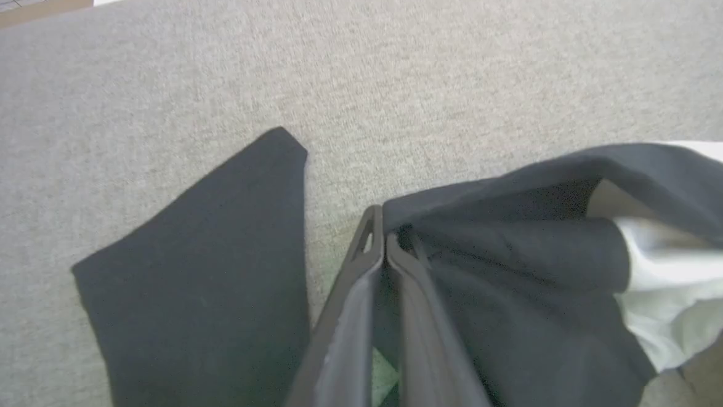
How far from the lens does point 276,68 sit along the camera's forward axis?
15.8cm

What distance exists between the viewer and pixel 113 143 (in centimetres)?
14.7

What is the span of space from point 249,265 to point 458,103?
12.3 centimetres

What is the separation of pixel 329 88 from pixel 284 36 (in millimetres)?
44

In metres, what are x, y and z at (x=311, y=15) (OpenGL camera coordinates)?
(-0.028, 0.108, -0.170)

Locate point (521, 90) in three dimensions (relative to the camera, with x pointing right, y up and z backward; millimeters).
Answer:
(83, 59, -151)

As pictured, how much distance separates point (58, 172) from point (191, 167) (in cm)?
6.5

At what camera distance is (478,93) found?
0.151 metres

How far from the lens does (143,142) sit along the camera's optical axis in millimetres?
147

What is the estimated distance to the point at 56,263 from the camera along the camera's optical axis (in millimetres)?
131

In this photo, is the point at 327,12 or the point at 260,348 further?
the point at 327,12

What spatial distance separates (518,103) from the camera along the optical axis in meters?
0.149

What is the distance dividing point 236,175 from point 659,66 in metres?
0.235

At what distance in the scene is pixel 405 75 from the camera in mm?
155

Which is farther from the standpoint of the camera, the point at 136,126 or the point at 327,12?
the point at 327,12

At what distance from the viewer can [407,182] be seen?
13.7cm

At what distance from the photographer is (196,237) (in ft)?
0.427

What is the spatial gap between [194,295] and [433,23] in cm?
18.0

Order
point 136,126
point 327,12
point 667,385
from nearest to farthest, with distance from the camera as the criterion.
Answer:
point 667,385, point 136,126, point 327,12

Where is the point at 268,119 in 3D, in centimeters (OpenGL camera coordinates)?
(-4.6, 4.1, -14.9)

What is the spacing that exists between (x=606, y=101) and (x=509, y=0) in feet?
0.269

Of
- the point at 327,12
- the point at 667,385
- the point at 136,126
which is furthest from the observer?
the point at 327,12

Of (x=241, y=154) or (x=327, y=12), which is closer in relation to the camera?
(x=241, y=154)
